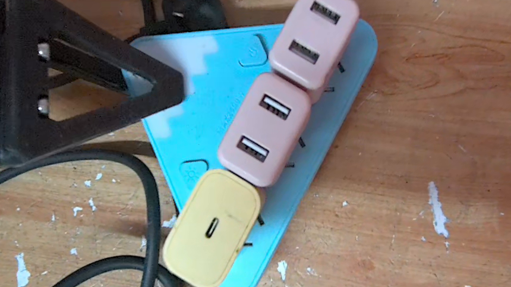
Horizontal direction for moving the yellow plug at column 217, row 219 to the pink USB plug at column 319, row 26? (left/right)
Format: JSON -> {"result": "right"}
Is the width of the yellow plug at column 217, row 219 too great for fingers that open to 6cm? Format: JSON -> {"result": false}
